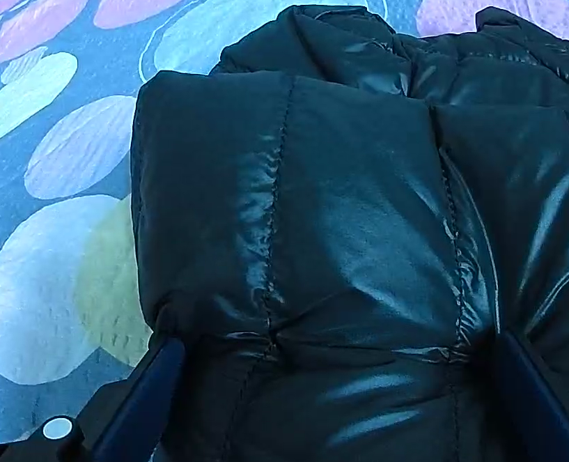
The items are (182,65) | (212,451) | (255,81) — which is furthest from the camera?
(182,65)

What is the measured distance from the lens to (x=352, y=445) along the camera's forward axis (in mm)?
79

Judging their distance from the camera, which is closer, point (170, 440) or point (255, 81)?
point (170, 440)

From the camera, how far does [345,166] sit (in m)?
0.102

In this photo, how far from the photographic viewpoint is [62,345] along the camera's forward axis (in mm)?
143

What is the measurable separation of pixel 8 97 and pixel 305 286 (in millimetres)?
319

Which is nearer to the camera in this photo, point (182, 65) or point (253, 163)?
point (253, 163)

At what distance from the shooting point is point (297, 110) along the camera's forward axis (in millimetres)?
112

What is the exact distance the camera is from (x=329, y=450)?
0.080 m

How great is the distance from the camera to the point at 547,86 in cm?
13.7

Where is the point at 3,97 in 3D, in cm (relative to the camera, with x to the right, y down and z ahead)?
(-23.4, -10.5, 28.6)

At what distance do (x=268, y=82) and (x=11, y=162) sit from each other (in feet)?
0.636

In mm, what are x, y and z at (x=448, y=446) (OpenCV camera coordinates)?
(34, 46, 79)

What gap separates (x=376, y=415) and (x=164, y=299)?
0.058 metres

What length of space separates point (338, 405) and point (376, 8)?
0.799 ft

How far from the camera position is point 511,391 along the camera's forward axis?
8.0cm

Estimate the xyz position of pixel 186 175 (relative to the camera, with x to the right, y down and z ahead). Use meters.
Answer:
(-0.026, -0.014, 0.111)

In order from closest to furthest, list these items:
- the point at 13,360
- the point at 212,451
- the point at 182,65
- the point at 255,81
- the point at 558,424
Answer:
the point at 558,424 < the point at 212,451 < the point at 255,81 < the point at 13,360 < the point at 182,65

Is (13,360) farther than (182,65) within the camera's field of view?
No

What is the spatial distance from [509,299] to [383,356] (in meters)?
0.034

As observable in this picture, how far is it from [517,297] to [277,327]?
0.057 meters

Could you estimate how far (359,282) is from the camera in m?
0.092

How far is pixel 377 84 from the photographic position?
144 mm
